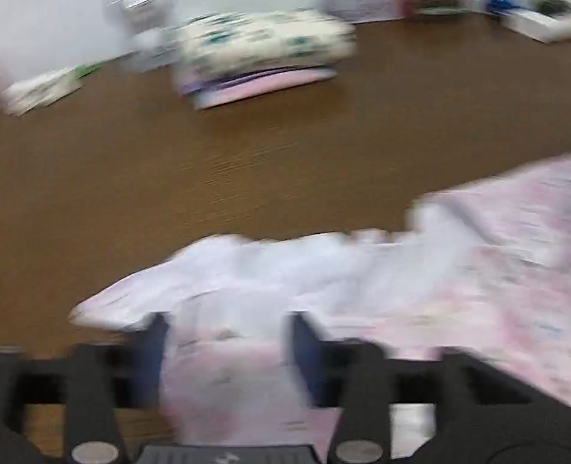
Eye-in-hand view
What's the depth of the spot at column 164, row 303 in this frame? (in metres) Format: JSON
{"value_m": 0.232}
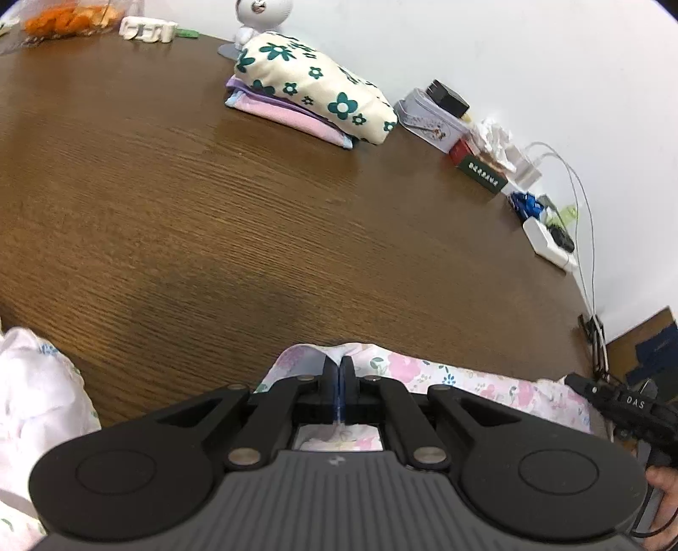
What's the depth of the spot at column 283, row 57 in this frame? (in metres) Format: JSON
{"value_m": 0.215}
